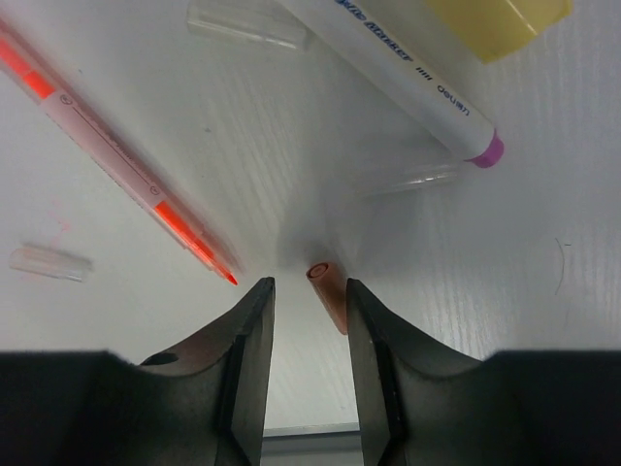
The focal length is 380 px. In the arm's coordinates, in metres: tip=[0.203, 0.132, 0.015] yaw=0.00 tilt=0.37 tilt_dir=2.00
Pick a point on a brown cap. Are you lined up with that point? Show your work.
Brown cap: at (324, 276)
Where the gripper would land: (311, 279)
Error right in the image ≈ 0.005 m
Error up in the image ≈ 0.003 m
Image right, in the arm's axes = (cos(yaw), sin(yaw)) = (cos(0.00), sin(0.00)) = (1.000, 0.000)
Image up, in the arm's axes = (-sin(yaw), cos(yaw)) = (0.000, 1.000)
Move = error right · image right + error up · image up = 0.005 · (1.000, 0.000) + 0.003 · (0.000, 1.000) = (0.005, 0.003) m
Goal = tip + move = (0.203, 0.132) + (0.005, 0.003) = (0.208, 0.135) m
Distance to move = √(0.005² + 0.003²) = 0.006 m
Lined up (within 0.02 m)? 0.006 < 0.02, so yes
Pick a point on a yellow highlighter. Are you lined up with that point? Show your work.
Yellow highlighter: at (495, 28)
Where the gripper would land: (311, 279)
Error right in the image ≈ 0.048 m
Error up in the image ≈ 0.090 m
Image right, in the arm's axes = (cos(yaw), sin(yaw)) = (cos(0.00), sin(0.00)) = (1.000, 0.000)
Image up, in the arm's axes = (-sin(yaw), cos(yaw)) = (0.000, 1.000)
Move = error right · image right + error up · image up = 0.048 · (1.000, 0.000) + 0.090 · (0.000, 1.000) = (0.048, 0.090) m
Goal = tip + move = (0.203, 0.132) + (0.048, 0.090) = (0.251, 0.222) m
Distance to move = √(0.048² + 0.090²) = 0.102 m
Lined up (within 0.02 m)? 0.102 ≥ 0.02, so no
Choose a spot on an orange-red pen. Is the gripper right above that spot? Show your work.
Orange-red pen: at (17, 62)
Where the gripper would land: (311, 279)
Error right in the image ≈ -0.095 m
Error up in the image ≈ 0.080 m
Image right, in the arm's axes = (cos(yaw), sin(yaw)) = (cos(0.00), sin(0.00)) = (1.000, 0.000)
Image up, in the arm's axes = (-sin(yaw), cos(yaw)) = (0.000, 1.000)
Move = error right · image right + error up · image up = -0.095 · (1.000, 0.000) + 0.080 · (0.000, 1.000) = (-0.095, 0.080) m
Goal = tip + move = (0.203, 0.132) + (-0.095, 0.080) = (0.108, 0.212) m
Distance to move = √((-0.095)² + 0.080²) = 0.124 m
Lined up (within 0.02 m)? 0.124 ≥ 0.02, so no
